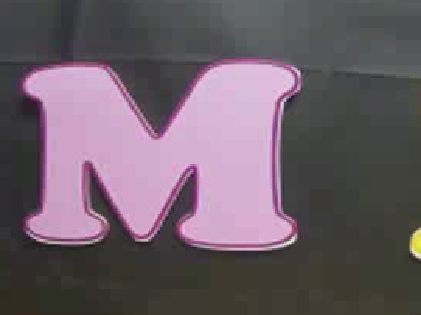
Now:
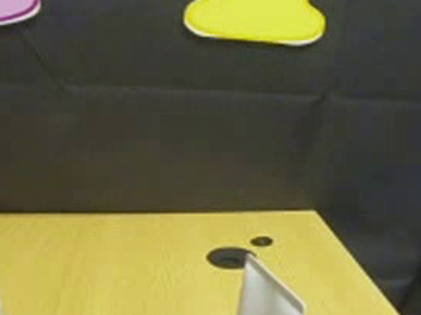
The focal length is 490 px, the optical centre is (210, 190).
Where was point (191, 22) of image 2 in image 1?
[416, 248]
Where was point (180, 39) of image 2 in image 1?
[405, 260]
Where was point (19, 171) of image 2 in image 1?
out of view
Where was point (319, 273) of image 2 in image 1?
out of view
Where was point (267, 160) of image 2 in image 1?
out of view
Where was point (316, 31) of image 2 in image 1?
out of view
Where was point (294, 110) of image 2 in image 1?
out of view
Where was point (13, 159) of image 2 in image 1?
out of view
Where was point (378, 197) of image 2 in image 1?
out of view
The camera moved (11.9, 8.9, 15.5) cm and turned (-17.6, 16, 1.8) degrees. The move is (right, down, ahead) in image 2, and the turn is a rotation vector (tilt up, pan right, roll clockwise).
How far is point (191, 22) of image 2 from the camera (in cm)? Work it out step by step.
Match in image 1: (416, 248)
Lens distortion: too large to triangulate
Depth by eye ≈ 52.8 cm
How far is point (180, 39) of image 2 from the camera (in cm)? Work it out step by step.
Match in image 1: (405, 260)
Lens distortion: too large to triangulate
Depth by eye ≈ 53.7 cm
